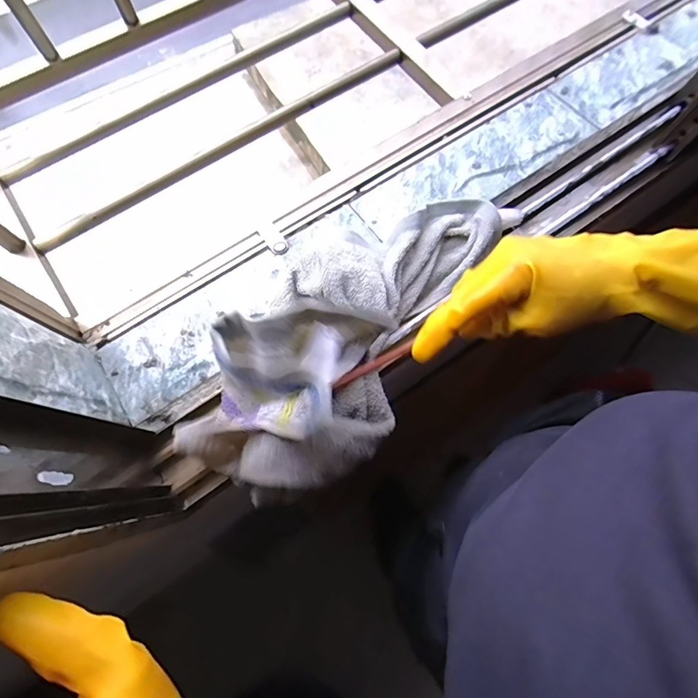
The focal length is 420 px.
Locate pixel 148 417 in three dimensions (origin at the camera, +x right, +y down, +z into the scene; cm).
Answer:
(-18.2, 6.2, 37.6)

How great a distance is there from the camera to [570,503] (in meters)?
0.231

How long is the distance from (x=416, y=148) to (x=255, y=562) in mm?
972

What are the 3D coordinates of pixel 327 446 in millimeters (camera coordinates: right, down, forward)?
(-16, 70, 301)

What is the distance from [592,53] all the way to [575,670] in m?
0.673

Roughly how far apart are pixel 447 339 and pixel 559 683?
186mm

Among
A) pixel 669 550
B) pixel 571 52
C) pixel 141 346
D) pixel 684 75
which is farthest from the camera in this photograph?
pixel 571 52

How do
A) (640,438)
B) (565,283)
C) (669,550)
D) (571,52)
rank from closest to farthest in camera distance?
(669,550) → (640,438) → (565,283) → (571,52)

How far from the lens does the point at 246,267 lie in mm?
428

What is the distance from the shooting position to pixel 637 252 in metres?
0.273

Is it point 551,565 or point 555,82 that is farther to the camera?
point 555,82

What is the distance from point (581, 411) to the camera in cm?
45.0

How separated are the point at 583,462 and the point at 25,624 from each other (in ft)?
0.920

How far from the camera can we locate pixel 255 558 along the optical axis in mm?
1020

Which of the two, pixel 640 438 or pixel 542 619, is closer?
pixel 542 619

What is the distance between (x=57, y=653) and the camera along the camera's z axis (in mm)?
169

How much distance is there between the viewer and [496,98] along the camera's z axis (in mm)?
505

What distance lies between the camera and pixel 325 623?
3.280 feet

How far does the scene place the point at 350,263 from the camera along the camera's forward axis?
37.5cm

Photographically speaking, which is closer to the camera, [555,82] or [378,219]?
[378,219]

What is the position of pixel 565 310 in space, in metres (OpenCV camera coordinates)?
(0.140, -0.026, 0.271)

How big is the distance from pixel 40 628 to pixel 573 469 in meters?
0.270

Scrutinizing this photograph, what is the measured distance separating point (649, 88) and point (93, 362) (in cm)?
69.3
